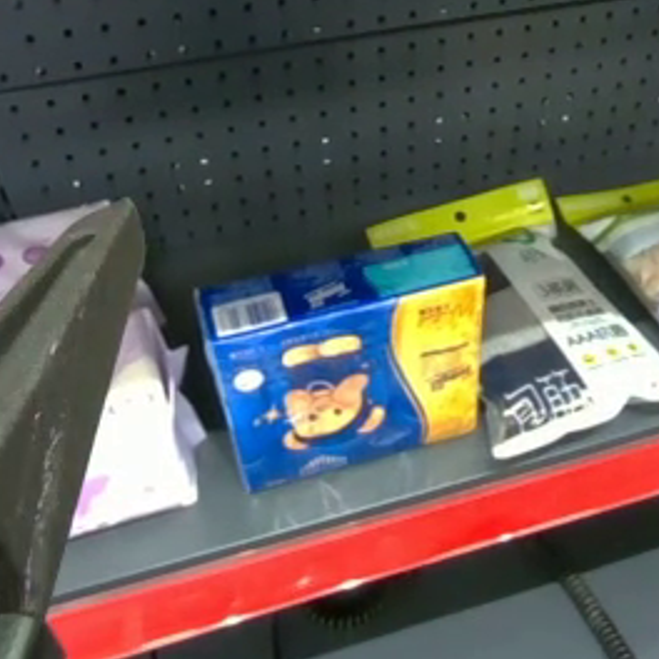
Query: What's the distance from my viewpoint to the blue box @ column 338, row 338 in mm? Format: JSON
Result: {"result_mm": 457}
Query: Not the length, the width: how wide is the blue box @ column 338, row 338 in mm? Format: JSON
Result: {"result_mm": 157}
